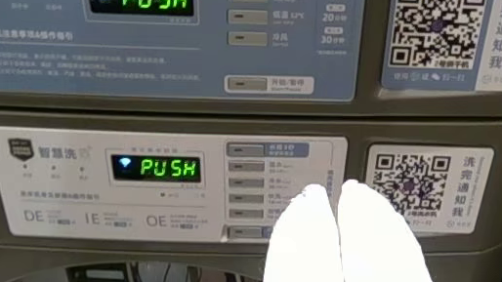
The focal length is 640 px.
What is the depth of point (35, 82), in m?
0.461
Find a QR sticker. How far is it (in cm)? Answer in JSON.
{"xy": [439, 11], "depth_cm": 44.0}
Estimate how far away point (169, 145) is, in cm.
49.4
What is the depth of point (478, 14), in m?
0.440
